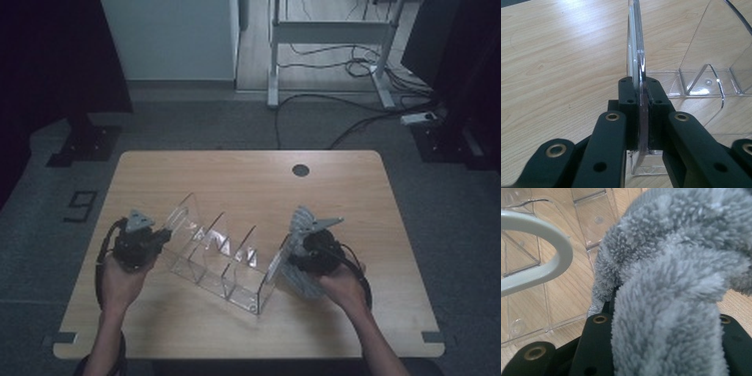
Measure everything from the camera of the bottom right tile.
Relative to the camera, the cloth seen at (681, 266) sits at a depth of 62mm.
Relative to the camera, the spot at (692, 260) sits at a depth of 62mm.
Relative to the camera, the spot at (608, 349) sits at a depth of 65mm.
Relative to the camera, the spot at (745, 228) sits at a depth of 59mm.
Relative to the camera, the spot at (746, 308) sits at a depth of 152mm.
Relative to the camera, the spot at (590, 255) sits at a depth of 197mm.
